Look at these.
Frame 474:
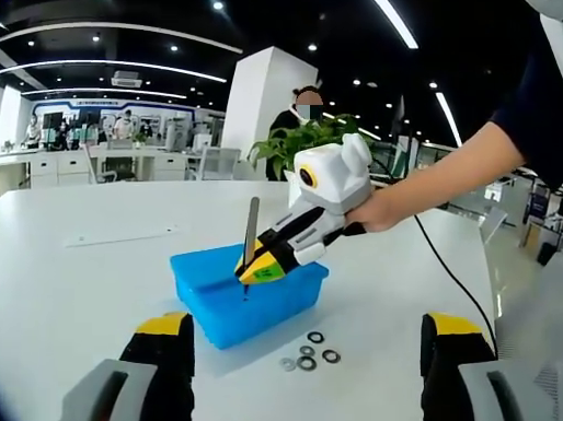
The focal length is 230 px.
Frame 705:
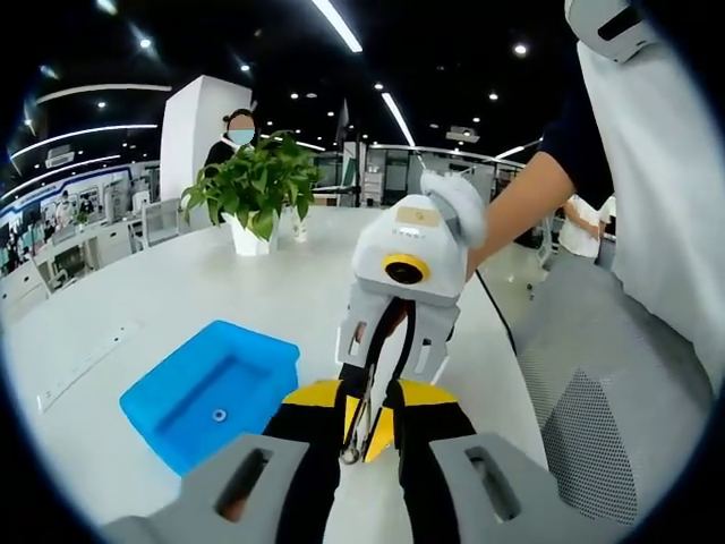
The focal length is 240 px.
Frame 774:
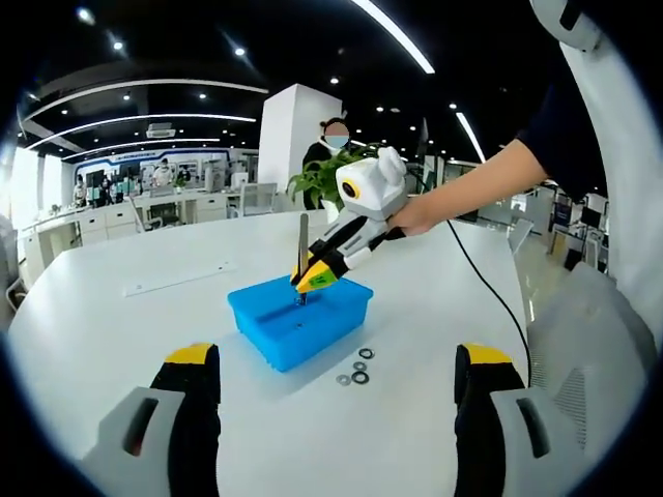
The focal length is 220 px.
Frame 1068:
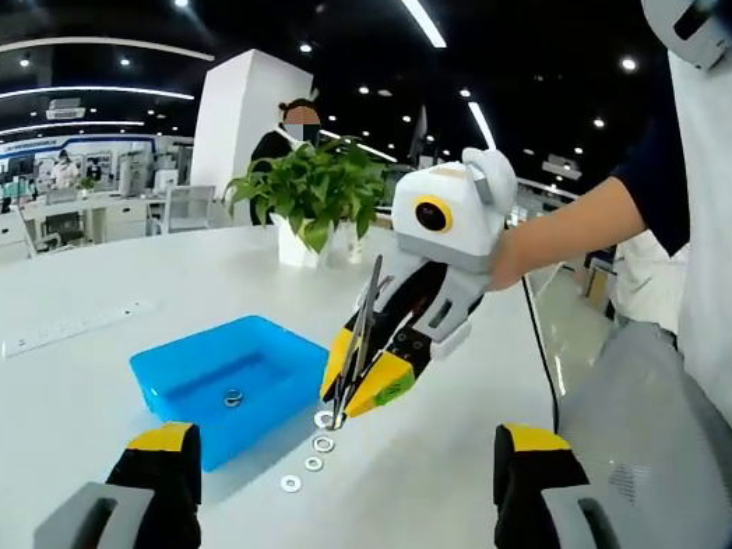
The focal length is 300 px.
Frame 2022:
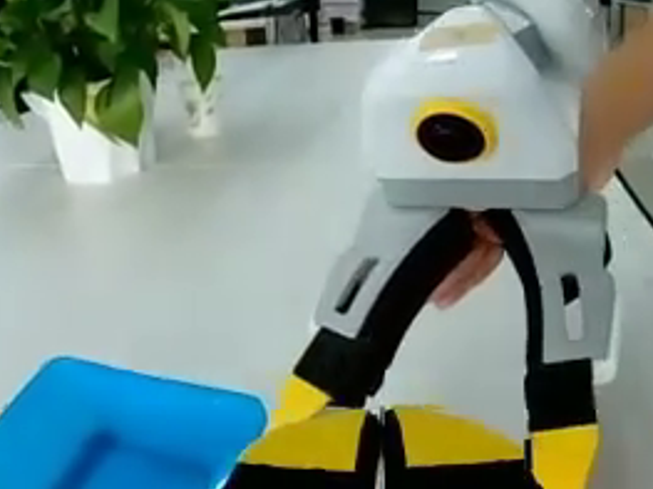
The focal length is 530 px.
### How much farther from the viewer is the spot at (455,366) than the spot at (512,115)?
About 14.3 cm.

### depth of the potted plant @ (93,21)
About 43.1 cm.

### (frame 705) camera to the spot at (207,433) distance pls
About 14.7 cm.

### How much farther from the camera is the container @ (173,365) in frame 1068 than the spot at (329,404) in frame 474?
9.4 cm.

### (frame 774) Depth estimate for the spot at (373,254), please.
About 62.1 cm.

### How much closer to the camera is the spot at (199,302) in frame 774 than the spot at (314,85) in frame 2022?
71.3 cm.

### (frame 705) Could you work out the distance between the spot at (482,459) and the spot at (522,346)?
About 32.1 cm.

